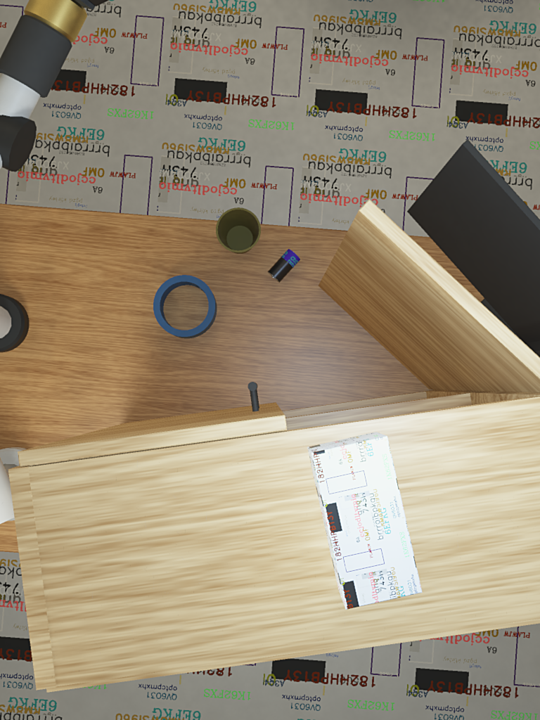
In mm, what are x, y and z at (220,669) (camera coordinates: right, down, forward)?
(-127, 793, 2188)

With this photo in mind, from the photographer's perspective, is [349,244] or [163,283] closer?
[349,244]

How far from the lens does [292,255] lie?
1.352 metres

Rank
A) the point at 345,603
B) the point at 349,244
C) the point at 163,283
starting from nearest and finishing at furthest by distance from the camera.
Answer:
the point at 345,603, the point at 349,244, the point at 163,283

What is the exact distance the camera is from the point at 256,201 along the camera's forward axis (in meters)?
2.225

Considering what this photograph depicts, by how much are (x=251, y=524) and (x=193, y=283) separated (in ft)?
2.068

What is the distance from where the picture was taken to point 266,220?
2224 mm

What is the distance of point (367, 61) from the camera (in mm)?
2238

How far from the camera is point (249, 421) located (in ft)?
2.539

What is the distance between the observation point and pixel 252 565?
2.526 feet

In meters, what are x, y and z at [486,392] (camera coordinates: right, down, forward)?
(0.254, 0.038, 1.002)

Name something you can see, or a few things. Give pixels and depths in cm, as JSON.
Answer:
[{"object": "cup", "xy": [238, 230], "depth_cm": 137.4}]

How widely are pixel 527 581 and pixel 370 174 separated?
1611 mm

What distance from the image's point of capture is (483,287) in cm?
126.1

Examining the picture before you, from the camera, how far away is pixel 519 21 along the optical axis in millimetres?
2244

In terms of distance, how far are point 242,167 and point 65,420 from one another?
1.079 m

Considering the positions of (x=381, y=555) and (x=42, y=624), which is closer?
(x=381, y=555)

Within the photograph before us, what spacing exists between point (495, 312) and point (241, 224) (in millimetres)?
431
